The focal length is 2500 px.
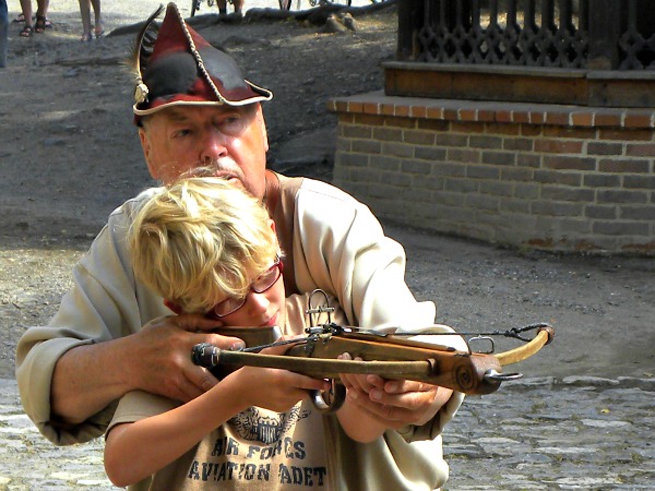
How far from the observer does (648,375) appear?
11297 millimetres

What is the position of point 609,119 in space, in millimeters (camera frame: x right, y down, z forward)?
(1721, -769, 15258)

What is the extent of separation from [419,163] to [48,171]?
4922mm

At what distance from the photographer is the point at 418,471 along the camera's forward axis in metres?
4.78

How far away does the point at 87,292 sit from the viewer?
16.0ft

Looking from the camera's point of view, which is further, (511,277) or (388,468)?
(511,277)

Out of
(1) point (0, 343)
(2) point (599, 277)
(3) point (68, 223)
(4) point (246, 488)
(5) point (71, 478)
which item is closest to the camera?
(4) point (246, 488)

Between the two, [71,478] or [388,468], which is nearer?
[388,468]

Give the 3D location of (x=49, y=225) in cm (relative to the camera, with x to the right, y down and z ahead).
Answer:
(-194, -14, 1748)

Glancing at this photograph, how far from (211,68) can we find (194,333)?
69 centimetres

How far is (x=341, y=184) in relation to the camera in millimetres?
18141

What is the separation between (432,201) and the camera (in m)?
17.1

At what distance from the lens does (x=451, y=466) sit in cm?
919

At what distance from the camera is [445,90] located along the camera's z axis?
17.2m

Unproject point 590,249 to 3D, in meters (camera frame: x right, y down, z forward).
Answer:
(1.66, 0.02, 15.79)

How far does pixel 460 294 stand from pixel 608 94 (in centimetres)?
217

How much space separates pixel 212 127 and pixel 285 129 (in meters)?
16.6

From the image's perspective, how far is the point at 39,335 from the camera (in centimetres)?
489

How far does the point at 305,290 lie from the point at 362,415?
548 millimetres

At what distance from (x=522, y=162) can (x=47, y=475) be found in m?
7.41

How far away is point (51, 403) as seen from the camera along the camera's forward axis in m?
4.79

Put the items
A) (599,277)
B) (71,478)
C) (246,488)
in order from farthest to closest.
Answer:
(599,277)
(71,478)
(246,488)

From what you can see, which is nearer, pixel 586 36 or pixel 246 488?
pixel 246 488
